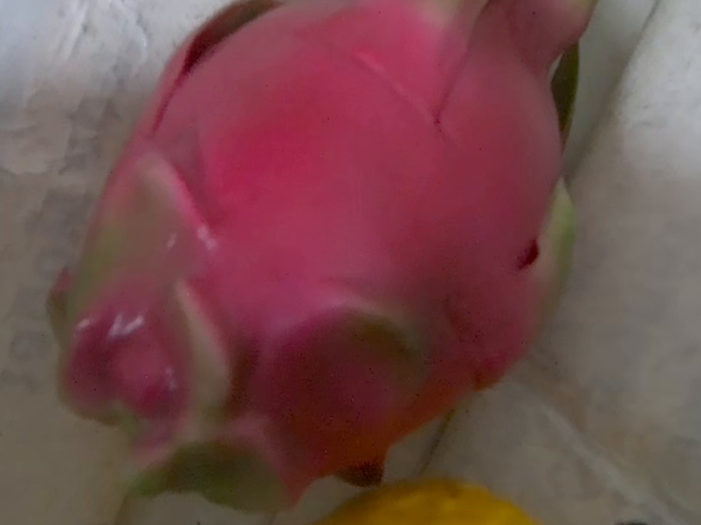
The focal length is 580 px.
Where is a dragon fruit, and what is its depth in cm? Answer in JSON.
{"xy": [315, 274], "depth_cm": 8.4}
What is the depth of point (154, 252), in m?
0.087
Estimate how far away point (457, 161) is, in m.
0.095
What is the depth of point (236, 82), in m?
0.095
